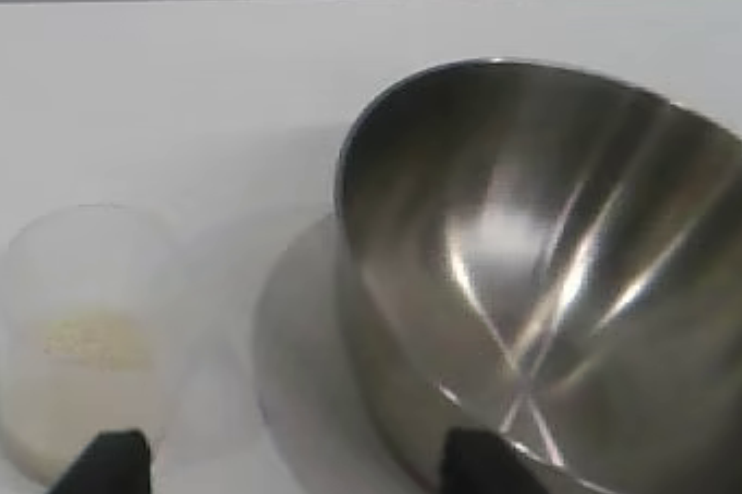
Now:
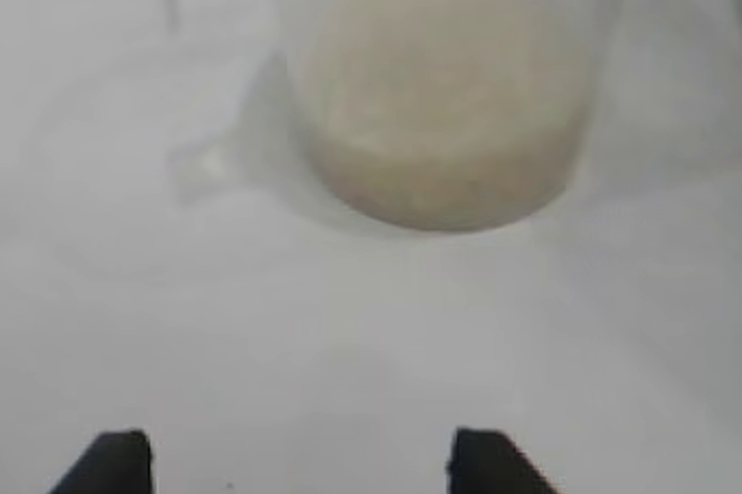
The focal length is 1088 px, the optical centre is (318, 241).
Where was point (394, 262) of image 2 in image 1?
out of view
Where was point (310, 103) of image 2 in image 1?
[9, 419]
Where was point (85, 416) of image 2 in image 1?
out of view
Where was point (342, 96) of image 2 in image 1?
[33, 423]
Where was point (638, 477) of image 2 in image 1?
out of view
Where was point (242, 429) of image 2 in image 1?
out of view
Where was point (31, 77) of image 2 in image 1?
out of view
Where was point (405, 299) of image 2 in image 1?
out of view
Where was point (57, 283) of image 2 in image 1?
out of view
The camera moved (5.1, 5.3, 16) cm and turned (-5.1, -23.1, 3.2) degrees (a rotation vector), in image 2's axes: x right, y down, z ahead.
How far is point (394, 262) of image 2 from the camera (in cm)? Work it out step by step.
Match in image 1: out of view, so can't triangulate
Depth by eye ≈ 20.7 cm
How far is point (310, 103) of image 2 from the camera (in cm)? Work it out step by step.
Match in image 1: (9, 419)
Lens distortion: small
Without the rotation = (9, 419) rotated by (5.1, 23.1, -3.2) degrees = (465, 320)
Shift in y = 320 - 103 = 217 px
Pixels from centre = 320 - 241 = 79 px
Depth = (focal length * move down - pixels from centre * move ahead) / shift = (1088 * 5.3 - 79 * 16) / 217 = (5766.4 - 1264) / 217 = 4502.4 / 217 = 20.7 cm
